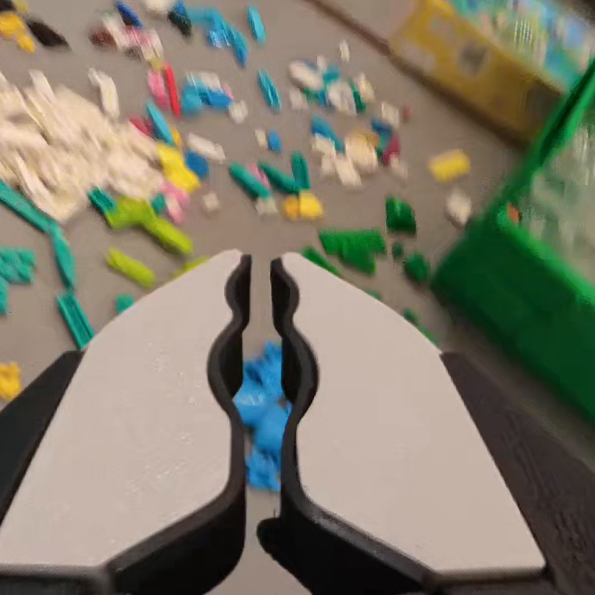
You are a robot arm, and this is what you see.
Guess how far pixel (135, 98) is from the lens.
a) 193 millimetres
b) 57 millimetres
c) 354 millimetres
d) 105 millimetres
c)
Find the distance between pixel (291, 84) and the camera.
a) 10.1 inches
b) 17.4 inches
b)
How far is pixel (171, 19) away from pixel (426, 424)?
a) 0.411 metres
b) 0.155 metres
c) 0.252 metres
a)
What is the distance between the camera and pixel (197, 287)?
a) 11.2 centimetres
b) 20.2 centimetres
a)
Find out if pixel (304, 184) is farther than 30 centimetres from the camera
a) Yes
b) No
a)
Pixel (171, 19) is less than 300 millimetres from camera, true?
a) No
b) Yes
a)
